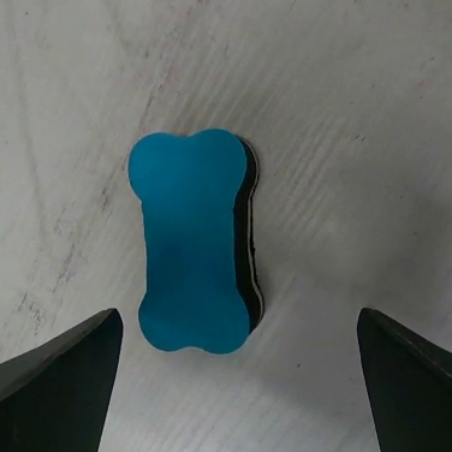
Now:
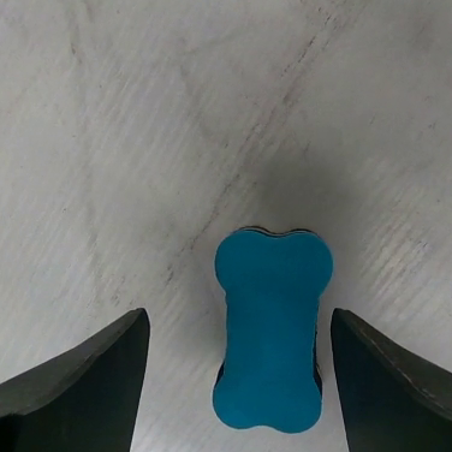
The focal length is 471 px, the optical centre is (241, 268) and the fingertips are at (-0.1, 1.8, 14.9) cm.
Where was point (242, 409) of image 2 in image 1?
[169, 329]
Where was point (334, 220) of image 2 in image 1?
[263, 121]
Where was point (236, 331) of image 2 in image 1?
[154, 243]
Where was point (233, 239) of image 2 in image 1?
[142, 145]
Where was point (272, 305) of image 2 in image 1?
[187, 211]
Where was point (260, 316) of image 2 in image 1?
[176, 225]
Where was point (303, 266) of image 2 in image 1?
[215, 165]
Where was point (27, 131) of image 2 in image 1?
out of view
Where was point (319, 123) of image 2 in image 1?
[236, 17]
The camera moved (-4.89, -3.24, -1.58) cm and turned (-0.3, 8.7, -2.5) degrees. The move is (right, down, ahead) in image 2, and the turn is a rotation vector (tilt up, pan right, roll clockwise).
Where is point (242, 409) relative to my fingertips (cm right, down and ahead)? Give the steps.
In image 1: (169, 329)
Lens distortion: small
Without the rotation = (169, 329) rotated by (0.3, -8.7, 2.5) degrees = (91, 324)
Shift in x = 91 - 242 = -151 px
Pixels from centre = 91 - 241 = -150 px
Depth = (focal length * move right - pixels from centre * move ahead) / shift = (471 * (-4.89) - (-150) * (-1.58)) / (-151) = (-2303.19 - 237) / (-151) = -2540.19 / (-151) = 16.8 cm
Right of the camera = (x - centre x) * depth / focal length = (242 - 241) * 16.8 / 471 = 0.0 cm
Down from the camera = (y - centre y) * depth / focal length = (409 - 268) * 16.8 / 471 = 5.0 cm
From the fingertips = (right, down, depth) - fingertips = (0.0, 5.0, 16.8) - (-0.1, 1.8, 14.9) = (0.1, 3.2, 1.9) cm
Would closing now pinch that exact spot? no
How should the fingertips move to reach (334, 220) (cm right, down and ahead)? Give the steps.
In image 1: (263, 121)
Lens distortion: small
Without the rotation = (263, 121) rotated by (0.3, -8.7, 2.5) degrees = (198, 117)
Shift in x = 198 - 334 = -136 px
Pixels from centre = 198 - 241 = -43 px
Depth = (focal length * move right - pixels from centre * move ahead) / shift = (471 * (-4.89) - (-43) * (-1.58)) / (-136) = (-2303.19 - 67.94) / (-136) = -2371.13 / (-136) = 17.4 cm
Right of the camera = (x - centre x) * depth / focal length = (334 - 241) * 17.4 / 471 = 3.4 cm
Down from the camera = (y - centre y) * depth / focal length = (220 - 268) * 17.4 / 471 = -1.8 cm
From the fingertips = (right, down, depth) - fingertips = (3.4, -1.8, 17.4) - (-0.1, 1.8, 14.9) = (3.5, -3.6, 2.5) cm
Would closing now pinch that exact spot? no
